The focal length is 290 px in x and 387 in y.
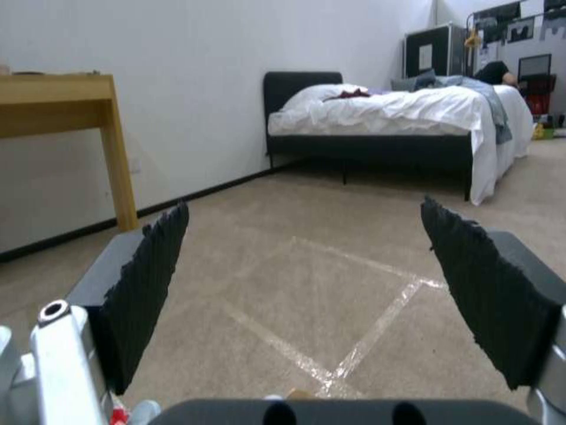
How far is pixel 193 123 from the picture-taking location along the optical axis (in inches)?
100.61

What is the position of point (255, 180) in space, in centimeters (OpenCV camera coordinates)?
(-30.5, -24.4, 305.9)

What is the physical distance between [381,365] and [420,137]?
5.239ft

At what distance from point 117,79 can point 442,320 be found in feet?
7.662

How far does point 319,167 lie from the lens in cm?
332.2

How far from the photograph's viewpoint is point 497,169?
2014 millimetres

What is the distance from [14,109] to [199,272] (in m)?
1.323

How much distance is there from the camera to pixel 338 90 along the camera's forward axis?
3.079 metres

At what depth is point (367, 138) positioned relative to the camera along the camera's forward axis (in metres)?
2.359

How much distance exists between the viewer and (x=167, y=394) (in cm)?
80.9

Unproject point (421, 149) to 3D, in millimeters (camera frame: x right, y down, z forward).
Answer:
(993, -335, 2075)

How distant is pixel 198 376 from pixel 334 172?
239.3 cm

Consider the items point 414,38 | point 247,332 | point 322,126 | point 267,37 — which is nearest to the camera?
point 247,332

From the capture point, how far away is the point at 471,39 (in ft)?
14.972

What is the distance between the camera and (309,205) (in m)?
2.163

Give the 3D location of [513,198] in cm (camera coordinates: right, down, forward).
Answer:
(147.4, -5.8, 184.0)

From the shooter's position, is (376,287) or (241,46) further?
(241,46)

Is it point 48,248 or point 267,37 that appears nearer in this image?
point 48,248

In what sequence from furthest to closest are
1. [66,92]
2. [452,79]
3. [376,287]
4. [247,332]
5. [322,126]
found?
[322,126], [452,79], [66,92], [376,287], [247,332]

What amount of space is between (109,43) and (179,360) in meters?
1.943

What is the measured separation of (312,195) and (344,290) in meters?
1.255

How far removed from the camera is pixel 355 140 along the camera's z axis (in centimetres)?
243.9

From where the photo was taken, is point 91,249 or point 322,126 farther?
point 322,126
